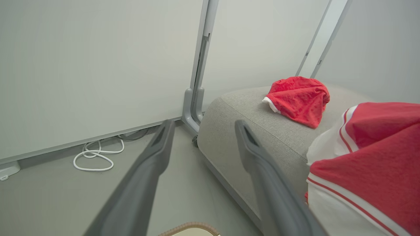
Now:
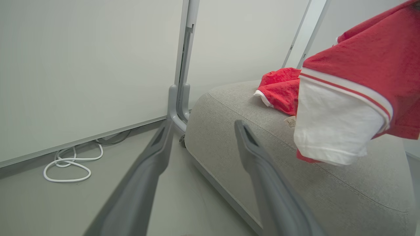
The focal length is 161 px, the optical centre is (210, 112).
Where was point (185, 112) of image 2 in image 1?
[199, 114]
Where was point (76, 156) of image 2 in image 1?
[101, 148]
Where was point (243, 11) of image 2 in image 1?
[258, 20]
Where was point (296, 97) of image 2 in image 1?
[302, 104]
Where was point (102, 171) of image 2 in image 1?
[123, 164]
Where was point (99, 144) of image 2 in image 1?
[121, 139]
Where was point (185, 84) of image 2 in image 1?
[200, 88]
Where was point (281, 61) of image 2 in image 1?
[296, 66]
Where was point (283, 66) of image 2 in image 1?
[298, 72]
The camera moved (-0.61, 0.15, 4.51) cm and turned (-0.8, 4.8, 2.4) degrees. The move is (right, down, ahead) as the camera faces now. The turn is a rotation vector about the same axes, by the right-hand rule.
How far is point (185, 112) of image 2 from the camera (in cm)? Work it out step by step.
In image 1: (199, 114)
Lens distortion: small
With the camera's turn undone = (199, 114) rotated by (0.8, -4.8, -2.4) degrees = (185, 113)
Parallax in y = 113 − 112 = 1 px, too small to triangulate
Depth by eye ≈ 84.2 cm
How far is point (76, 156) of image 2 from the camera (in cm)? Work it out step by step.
In image 1: (101, 148)
Lens distortion: too large to triangulate
Depth by eye ≈ 58.2 cm
